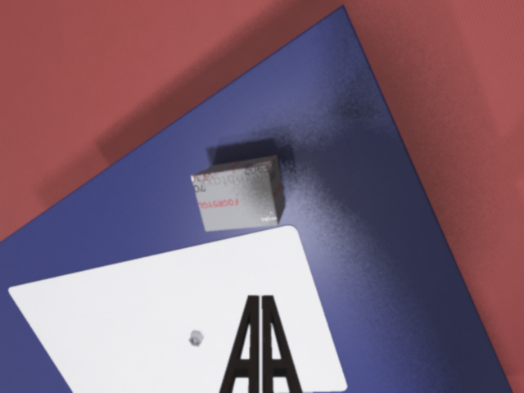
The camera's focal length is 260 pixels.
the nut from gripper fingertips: 267 millimetres
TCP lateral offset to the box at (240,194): 16 millimetres to the left
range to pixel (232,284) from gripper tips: 186 millimetres
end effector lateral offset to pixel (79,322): 266 millimetres to the left
